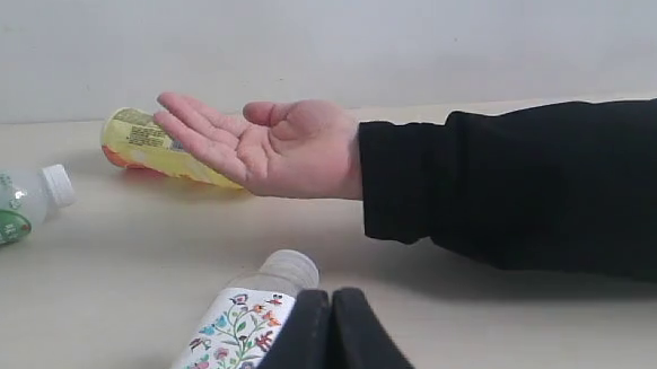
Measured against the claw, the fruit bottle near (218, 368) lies left.
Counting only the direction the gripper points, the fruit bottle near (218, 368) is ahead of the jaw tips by 0.125 meters.
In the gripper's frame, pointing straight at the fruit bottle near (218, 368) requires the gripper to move down.
